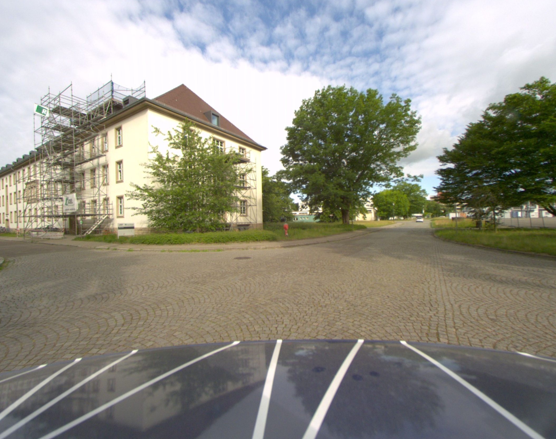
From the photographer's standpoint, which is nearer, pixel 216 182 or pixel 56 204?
pixel 216 182

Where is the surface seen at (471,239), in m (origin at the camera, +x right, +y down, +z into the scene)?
(11.58, 1.23, 14.31)

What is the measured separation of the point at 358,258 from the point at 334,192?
14.4 meters

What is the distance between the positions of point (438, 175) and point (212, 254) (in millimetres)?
22866

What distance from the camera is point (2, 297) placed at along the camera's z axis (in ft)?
18.9

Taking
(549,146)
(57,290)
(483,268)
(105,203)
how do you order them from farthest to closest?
1. (105,203)
2. (549,146)
3. (483,268)
4. (57,290)

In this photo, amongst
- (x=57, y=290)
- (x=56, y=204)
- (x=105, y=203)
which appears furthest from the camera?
(x=56, y=204)

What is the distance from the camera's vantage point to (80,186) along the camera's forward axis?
29155 millimetres

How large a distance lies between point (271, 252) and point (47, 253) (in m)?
13.7

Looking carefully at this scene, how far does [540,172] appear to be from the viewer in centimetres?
1854

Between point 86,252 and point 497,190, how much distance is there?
92.5 ft

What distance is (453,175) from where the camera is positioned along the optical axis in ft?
76.8

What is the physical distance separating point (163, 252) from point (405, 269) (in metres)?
12.3

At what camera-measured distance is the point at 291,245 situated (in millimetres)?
15770

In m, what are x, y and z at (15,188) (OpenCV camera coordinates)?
(-49.09, -5.74, 45.41)

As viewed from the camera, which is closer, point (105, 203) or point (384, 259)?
point (384, 259)

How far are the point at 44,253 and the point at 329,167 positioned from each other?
95.9ft

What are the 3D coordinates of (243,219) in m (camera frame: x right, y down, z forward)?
(-4.51, 0.01, 31.46)

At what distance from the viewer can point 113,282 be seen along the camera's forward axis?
676 cm

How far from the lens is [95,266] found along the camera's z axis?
373 inches

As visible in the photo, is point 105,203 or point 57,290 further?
point 105,203

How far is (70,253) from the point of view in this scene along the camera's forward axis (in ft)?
47.5

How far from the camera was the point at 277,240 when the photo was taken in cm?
1688
